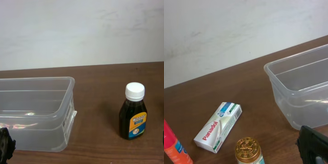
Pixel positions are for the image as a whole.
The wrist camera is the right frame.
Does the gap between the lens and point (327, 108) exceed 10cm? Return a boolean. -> true
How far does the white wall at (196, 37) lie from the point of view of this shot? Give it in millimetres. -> 535mm or so.
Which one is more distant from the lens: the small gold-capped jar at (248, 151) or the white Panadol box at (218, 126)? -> The white Panadol box, it's more distant.
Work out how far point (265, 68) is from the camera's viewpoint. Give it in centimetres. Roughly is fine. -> It's roughly 33cm from the lens.
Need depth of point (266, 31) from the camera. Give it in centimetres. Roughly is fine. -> Around 60cm.
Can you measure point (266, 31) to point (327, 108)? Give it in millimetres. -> Best guess: 416mm.
